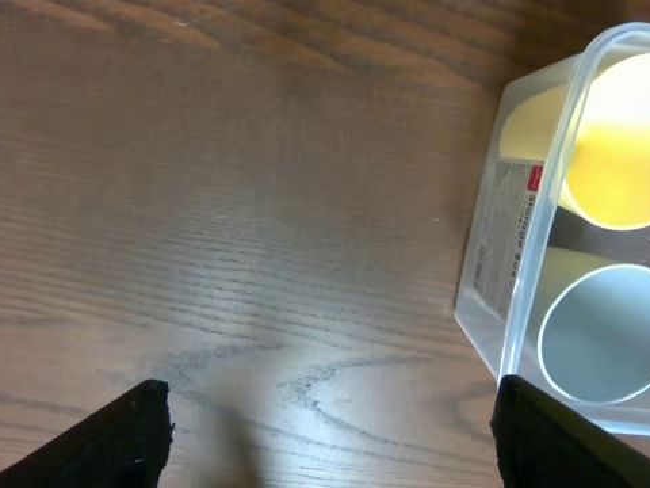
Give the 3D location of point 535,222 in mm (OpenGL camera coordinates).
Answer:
(93, 9, -195)

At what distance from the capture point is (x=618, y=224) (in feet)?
0.71

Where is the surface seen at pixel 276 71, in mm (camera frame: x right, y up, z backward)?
(-29, 102, -260)

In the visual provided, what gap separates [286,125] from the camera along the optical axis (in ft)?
0.88

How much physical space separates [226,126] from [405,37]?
0.392ft

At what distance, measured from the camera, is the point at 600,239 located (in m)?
0.30

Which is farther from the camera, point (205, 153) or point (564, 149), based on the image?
point (205, 153)

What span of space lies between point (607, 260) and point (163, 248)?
25.0cm

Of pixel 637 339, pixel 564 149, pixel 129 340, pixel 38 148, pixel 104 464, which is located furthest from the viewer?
pixel 129 340

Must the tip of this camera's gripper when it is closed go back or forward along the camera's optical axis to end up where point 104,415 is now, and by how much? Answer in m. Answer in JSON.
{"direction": "back", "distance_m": 0.024}

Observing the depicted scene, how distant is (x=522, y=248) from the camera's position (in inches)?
7.93

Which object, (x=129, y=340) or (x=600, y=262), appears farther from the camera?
(x=129, y=340)

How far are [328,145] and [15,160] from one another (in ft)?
0.62

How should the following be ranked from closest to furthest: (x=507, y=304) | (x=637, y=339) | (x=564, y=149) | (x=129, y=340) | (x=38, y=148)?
1. (x=564, y=149)
2. (x=507, y=304)
3. (x=637, y=339)
4. (x=38, y=148)
5. (x=129, y=340)

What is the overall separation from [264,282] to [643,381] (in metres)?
0.22

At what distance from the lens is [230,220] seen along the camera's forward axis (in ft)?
0.91

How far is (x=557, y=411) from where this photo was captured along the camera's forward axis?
80mm

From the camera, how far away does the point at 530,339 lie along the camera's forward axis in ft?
0.70

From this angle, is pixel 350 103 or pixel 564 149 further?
pixel 350 103

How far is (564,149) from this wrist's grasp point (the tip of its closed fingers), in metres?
0.16

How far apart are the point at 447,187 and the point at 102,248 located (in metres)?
0.22

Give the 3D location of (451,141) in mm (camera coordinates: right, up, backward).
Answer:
(80, 65, -279)

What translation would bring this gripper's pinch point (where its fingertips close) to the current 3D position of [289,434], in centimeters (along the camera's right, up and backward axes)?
(-2.5, -10.4, -22.3)

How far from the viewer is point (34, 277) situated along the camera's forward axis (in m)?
0.28

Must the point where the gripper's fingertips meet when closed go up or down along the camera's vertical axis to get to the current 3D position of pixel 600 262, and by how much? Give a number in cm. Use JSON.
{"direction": "up", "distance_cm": 2.5}

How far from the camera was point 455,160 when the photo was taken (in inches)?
11.09

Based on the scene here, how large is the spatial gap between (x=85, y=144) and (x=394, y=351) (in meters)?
0.24
